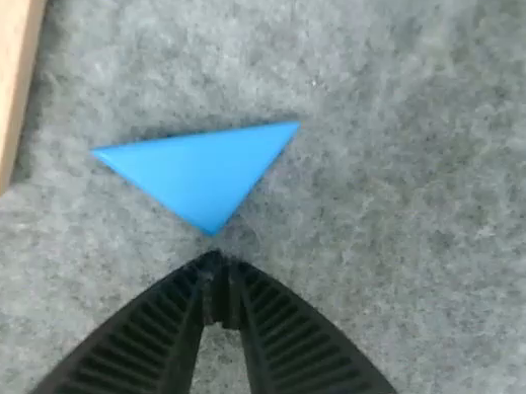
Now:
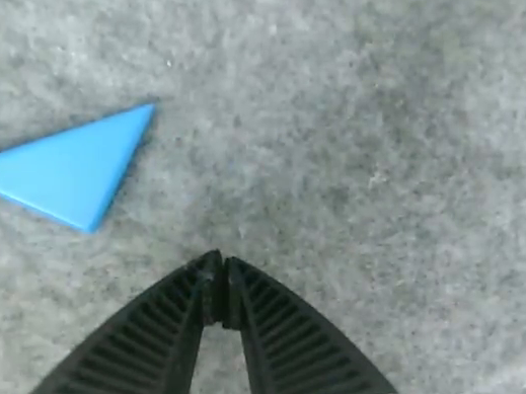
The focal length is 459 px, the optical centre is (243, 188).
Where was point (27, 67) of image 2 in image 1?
[179, 60]
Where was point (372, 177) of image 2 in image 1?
[480, 230]
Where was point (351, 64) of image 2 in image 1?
[487, 117]
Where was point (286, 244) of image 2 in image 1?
[383, 277]
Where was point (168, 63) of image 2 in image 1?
[313, 82]
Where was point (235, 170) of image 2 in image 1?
[353, 198]
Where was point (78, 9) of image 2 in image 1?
[243, 14]
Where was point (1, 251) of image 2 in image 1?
[114, 234]
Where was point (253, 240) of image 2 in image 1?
[353, 268]
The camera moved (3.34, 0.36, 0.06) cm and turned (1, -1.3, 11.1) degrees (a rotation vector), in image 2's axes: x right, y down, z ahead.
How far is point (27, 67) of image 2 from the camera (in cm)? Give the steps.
Same point in image 1: (179, 60)
Lens distortion: small
With the camera's turn undone = (179, 60) rotated by (-1, 1.3, -11.1) degrees = (167, 83)
Parallax in x = 167 − 27 = 140 px
Pixels from centre = 167 − 243 = -76 px
Depth = (focal length × move right − pixels from centre × move ahead) ÷ parallax = (459 × 3.34 − (-76) × 0.06) ÷ 140 = (1533.06 − (-4.56)) ÷ 140 = 1537.62 ÷ 140 = 11.0 cm
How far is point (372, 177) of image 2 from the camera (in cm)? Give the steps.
Same point in image 1: (480, 230)
Lens distortion: small
With the camera's turn undone = (480, 230) rotated by (-1, 1.3, -11.1) degrees = (498, 191)
Parallax in x = 498 − 372 = 126 px
Pixels from centre = 498 − 243 = 255 px
Depth = (focal length × move right − pixels from centre × move ahead) ÷ parallax = (459 × 3.34 − 255 × 0.06) ÷ 126 = (1533.06 − 15.3) ÷ 126 = 1517.76 ÷ 126 = 12.0 cm
